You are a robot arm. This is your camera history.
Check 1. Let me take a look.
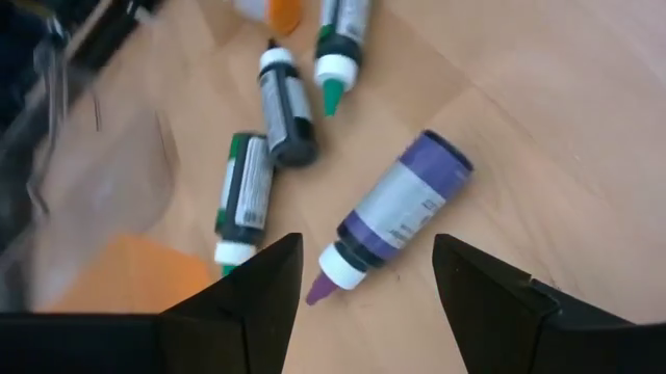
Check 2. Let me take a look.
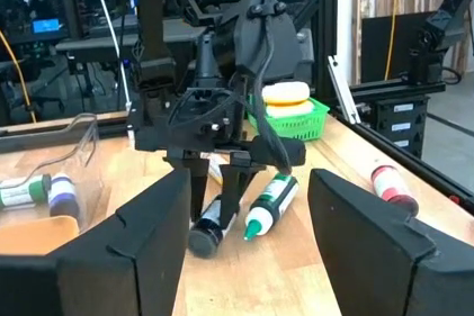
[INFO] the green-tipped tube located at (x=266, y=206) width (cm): 3.4
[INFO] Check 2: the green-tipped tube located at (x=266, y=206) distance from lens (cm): 40.7
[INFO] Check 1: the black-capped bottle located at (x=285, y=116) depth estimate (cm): 23.6
